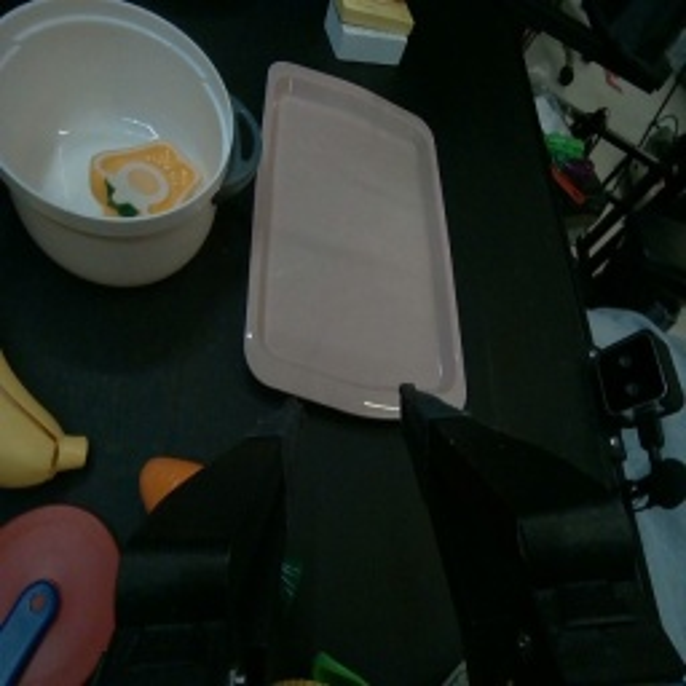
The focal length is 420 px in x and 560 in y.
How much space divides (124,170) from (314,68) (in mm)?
191

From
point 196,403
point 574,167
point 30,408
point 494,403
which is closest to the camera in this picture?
point 30,408

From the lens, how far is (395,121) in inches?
14.17

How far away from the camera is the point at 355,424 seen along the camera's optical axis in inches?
10.02

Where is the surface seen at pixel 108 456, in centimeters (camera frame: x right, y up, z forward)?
(-11.3, -4.0, 20.1)

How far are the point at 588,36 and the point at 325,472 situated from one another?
1.958 ft

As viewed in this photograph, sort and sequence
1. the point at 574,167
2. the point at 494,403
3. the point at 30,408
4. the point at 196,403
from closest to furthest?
the point at 30,408
the point at 196,403
the point at 494,403
the point at 574,167

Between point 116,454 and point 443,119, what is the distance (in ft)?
1.14

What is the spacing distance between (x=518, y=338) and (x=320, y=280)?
0.17m

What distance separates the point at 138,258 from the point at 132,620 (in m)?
0.17

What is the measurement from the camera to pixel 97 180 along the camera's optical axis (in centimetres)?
22.2

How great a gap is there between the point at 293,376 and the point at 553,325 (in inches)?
9.25

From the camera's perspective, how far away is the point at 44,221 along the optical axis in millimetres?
190

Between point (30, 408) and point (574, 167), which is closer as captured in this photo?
point (30, 408)

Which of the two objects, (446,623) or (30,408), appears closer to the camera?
(30,408)

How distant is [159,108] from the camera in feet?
0.85

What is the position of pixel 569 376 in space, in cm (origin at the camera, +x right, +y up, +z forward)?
(18.3, -1.8, 33.9)

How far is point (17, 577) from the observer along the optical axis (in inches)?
6.60

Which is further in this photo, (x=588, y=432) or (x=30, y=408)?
(x=588, y=432)

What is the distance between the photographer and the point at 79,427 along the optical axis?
20.1cm

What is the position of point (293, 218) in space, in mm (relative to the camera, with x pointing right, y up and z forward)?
(-35, 67, 291)

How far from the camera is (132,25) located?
0.24m

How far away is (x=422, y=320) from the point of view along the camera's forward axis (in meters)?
0.30
